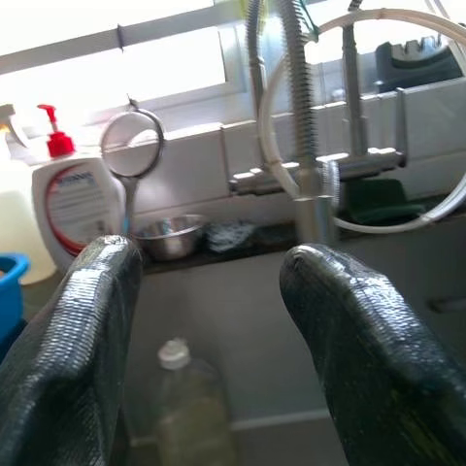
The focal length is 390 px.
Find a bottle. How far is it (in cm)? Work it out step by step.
Location: (184, 409)
Opposite edges: (154, 405), (226, 399)
Size in the image = √((226 - 154)² + (405 - 399)²) = 72 px
Real size ≈ 7.8 cm
Depth = focal length × real size / size in the image = 390 × 7.8 / 72 = 42.2 cm
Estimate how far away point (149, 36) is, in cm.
44.5
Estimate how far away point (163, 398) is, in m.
0.387
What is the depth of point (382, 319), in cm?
6.2
